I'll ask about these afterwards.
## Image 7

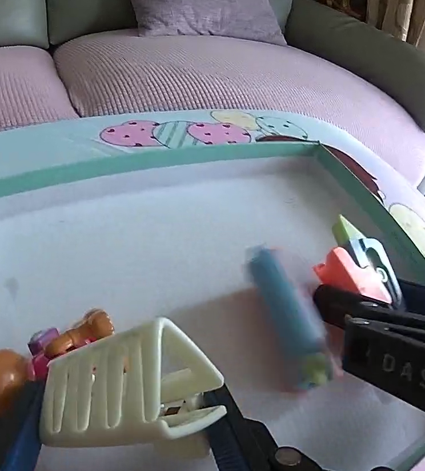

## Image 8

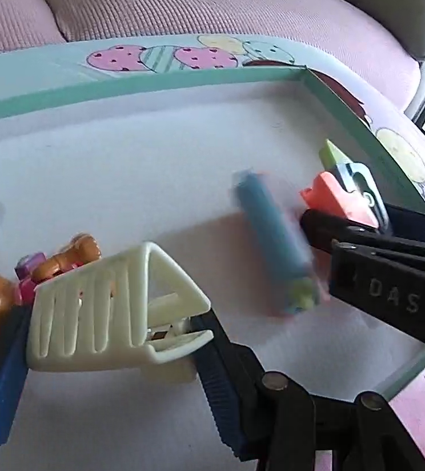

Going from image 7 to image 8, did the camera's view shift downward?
yes
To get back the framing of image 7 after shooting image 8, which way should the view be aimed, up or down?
up
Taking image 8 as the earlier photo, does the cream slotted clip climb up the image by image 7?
no
